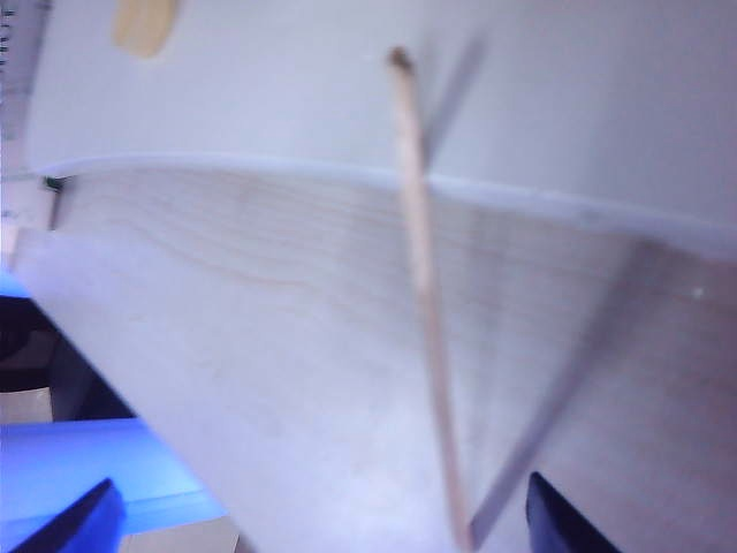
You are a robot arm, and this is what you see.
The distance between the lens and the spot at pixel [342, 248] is 9 in.
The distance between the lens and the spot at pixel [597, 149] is 4 in.
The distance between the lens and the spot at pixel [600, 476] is 5 in.
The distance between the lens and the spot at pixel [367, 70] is 5 in.
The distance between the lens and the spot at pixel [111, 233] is 16 in.
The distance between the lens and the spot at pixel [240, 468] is 10 in.
